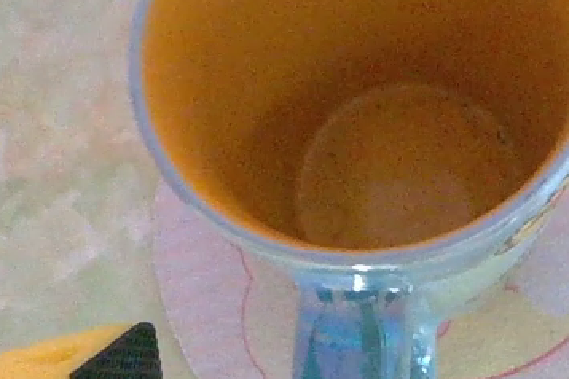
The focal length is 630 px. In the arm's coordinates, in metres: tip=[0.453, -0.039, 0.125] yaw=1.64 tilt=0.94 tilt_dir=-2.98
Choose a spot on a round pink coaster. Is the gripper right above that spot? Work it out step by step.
Round pink coaster: at (518, 360)
Spot straight below the gripper: (380, 319)
Error right in the picture ≈ 0.028 m
Error up in the picture ≈ 0.001 m
Picture right, in the arm's axes = (cos(yaw), sin(yaw)) = (cos(1.64), sin(1.64)) = (-0.069, 0.998)
Picture up, in the arm's axes = (-sin(yaw), cos(yaw)) = (-0.998, -0.069)
Move = error right × picture right + error up × picture up = 0.028 × (-0.069, 0.998) + 0.001 × (-0.998, -0.069) = (-0.003, 0.028) m
Target = tip + move = (0.453, -0.039) + (-0.003, 0.028) = (0.450, -0.011) m
Length of the move = √((-0.003)² + 0.028²) = 0.028 m
Lined up (within 0.02 m)? 0.028 ≥ 0.02, so no
